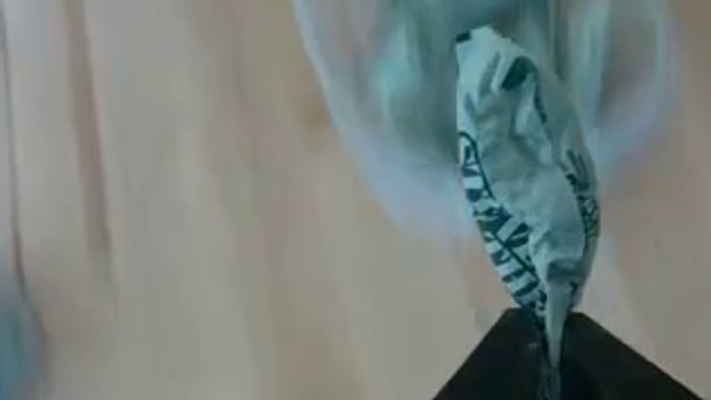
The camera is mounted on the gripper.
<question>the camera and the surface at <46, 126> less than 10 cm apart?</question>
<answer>nope</answer>
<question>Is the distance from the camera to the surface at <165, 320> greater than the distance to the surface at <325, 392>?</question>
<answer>yep</answer>
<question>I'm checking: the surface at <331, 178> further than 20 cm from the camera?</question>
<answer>yep</answer>
